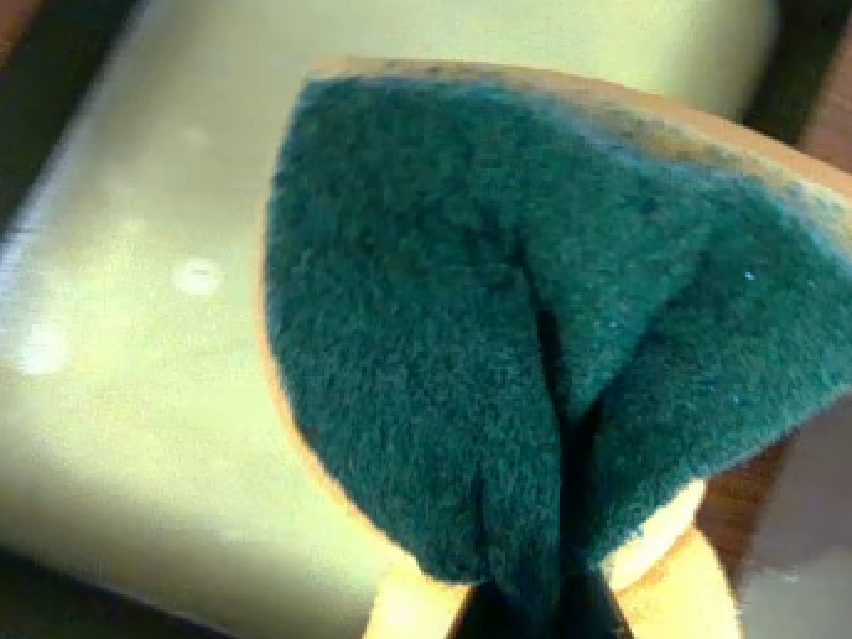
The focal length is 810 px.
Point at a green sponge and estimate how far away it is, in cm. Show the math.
Position in the image: (570, 308)
Endpoints: (456, 581), (647, 148)
Apparent size = sqrt((647 - 456)**2 + (581 - 148)**2) = 473 px
Physical size ~ 5.0 cm
Depth = focal length * physical size / apparent size = 810 * 5.0 / 473 = 8.6 cm
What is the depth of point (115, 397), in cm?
21.9
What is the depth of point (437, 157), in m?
0.088
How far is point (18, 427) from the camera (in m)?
0.213
